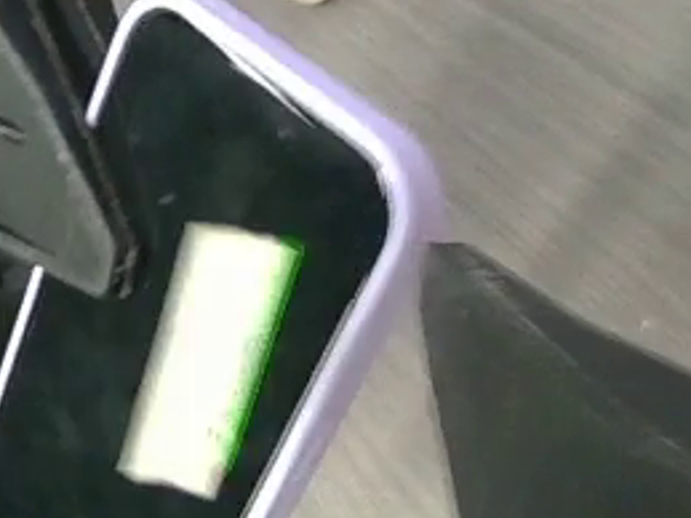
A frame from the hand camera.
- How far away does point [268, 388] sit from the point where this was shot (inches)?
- 7.4 in
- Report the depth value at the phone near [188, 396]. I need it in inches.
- 7.9 in
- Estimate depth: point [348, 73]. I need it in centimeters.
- 42.5 cm
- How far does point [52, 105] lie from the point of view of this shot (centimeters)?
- 20.0 cm
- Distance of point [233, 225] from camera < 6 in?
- no
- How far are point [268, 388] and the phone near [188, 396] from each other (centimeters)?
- 2.1 cm
